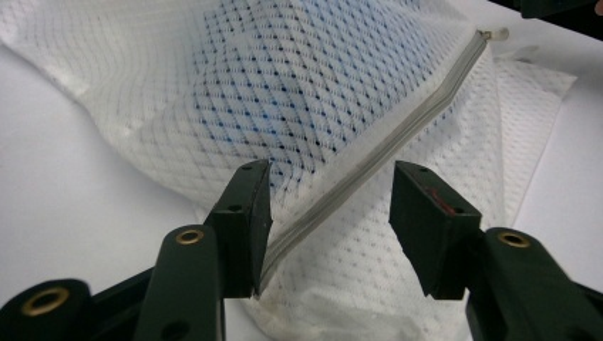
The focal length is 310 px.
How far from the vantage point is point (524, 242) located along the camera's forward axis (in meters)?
0.07

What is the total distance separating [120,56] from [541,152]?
0.30 metres

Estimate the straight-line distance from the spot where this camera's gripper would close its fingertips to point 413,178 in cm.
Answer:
3.3

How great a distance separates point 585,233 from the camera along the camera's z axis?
0.17 m

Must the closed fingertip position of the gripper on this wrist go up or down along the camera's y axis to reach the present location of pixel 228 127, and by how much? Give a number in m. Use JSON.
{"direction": "up", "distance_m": 0.028}

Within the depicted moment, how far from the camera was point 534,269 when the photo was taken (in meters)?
0.06

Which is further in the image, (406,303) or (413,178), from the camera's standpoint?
(406,303)

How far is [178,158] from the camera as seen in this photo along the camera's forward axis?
0.476 ft

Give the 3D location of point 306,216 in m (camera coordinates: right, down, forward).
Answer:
(0.002, 0.020, 0.132)

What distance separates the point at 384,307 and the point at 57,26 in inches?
12.15

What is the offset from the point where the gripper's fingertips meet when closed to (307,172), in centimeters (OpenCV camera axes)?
(-0.7, -0.7, 2.3)

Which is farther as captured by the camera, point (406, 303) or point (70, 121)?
point (70, 121)

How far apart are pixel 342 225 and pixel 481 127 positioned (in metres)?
0.12

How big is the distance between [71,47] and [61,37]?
17 millimetres

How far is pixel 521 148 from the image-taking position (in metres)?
0.21

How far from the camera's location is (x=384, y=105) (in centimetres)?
15.4

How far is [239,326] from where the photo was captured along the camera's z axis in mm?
129

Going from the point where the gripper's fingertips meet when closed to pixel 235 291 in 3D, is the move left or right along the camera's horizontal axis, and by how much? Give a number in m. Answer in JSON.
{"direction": "left", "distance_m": 0.026}

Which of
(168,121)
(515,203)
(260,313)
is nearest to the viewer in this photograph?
(260,313)

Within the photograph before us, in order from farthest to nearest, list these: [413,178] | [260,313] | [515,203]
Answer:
[515,203], [260,313], [413,178]

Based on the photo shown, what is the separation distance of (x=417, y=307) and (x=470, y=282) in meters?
0.07

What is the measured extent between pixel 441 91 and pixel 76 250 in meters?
0.20

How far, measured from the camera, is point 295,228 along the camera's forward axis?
129 mm

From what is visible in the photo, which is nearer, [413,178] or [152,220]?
[413,178]

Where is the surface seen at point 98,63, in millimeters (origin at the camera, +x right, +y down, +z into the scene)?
(-145, -77, 219)

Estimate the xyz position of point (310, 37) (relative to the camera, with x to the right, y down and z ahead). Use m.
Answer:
(0.004, -0.064, 0.148)

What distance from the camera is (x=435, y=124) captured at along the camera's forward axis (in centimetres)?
17.5
